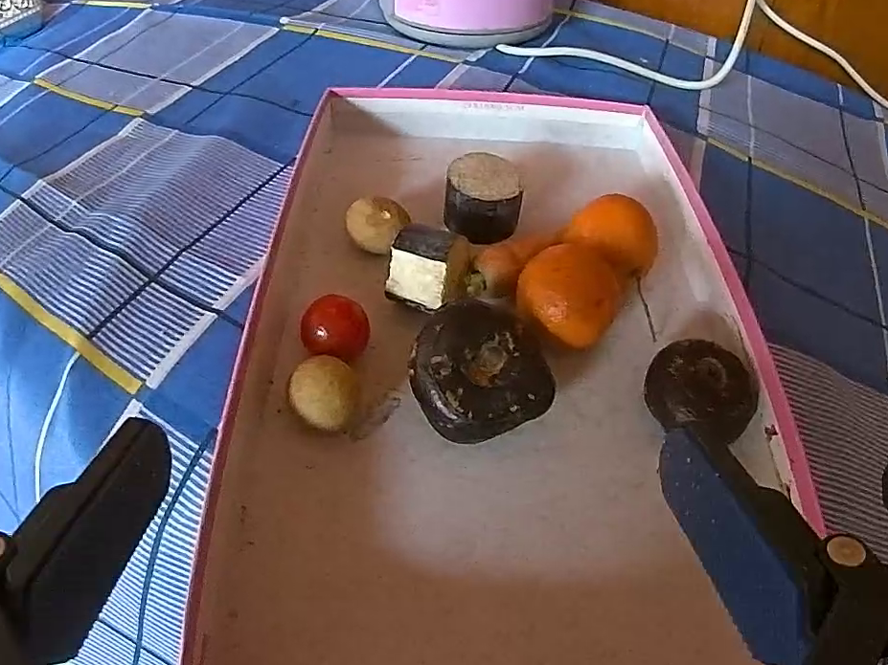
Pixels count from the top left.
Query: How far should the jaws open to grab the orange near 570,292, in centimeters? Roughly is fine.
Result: 4 cm
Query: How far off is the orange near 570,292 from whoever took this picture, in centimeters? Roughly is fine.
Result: 21 cm
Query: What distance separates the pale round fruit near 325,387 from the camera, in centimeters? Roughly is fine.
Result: 19 cm
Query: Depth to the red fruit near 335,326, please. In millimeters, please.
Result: 208 mm
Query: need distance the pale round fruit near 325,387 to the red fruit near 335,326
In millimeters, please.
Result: 28 mm
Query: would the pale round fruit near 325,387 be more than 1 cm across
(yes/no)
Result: Yes
